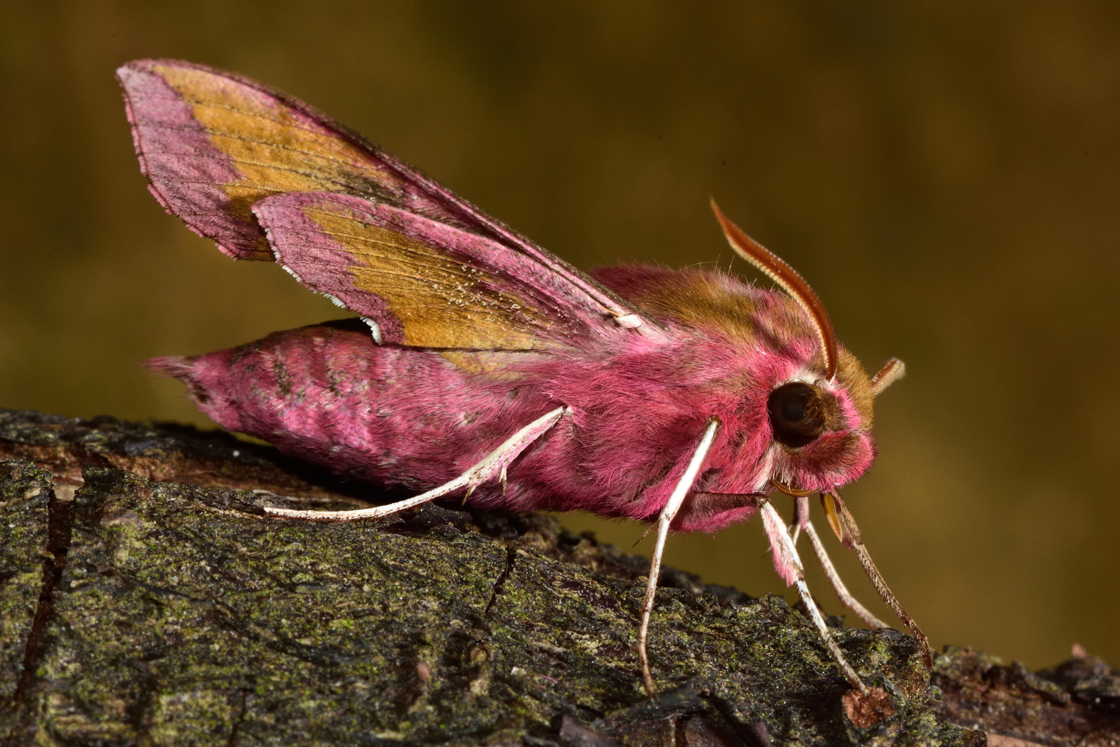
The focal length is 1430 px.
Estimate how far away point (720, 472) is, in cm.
5.0
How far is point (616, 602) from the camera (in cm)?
4.7
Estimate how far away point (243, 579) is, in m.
0.04
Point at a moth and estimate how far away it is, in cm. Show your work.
Location: (503, 345)
Endpoints: (144, 171), (929, 647)
Span in the image = sqrt((929 - 144)^2 + (647 - 171)^2) = 918 px
Actual span: about 3.2 cm
Depth = focal length * actual span / span in the image = 1430 * 3.2 / 918 = 5.0 cm
